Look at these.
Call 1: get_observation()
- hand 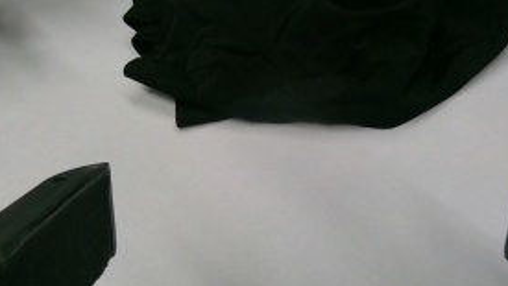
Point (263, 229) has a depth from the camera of 167 millimetres.
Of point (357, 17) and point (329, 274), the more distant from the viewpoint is point (357, 17).
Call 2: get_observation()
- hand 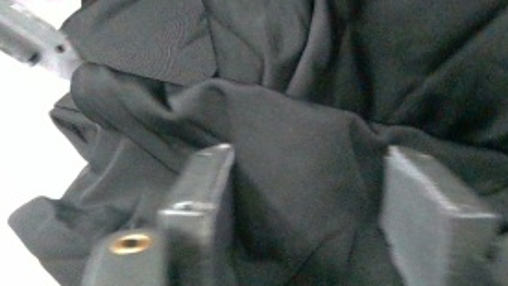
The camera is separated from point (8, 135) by 171 millimetres.
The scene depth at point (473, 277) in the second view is 65 millimetres.
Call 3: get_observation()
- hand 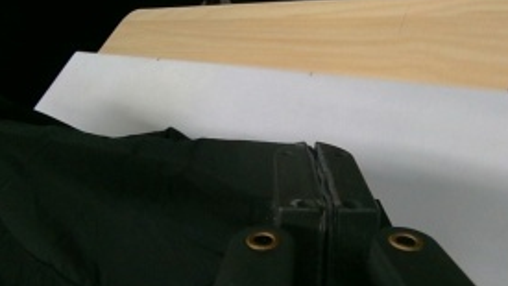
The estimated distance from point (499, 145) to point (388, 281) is 155 millimetres.
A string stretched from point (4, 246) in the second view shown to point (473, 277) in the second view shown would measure 148 millimetres.
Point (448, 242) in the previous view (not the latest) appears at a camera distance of 64 millimetres.
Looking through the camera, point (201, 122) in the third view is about 311 millimetres away.
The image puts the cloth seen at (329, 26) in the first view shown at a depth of 195 millimetres.
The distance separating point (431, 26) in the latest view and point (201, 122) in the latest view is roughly 177 millimetres.
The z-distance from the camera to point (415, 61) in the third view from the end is 191 millimetres.
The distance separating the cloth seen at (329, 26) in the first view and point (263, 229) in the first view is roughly 102 millimetres.
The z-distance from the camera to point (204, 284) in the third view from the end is 155 millimetres.
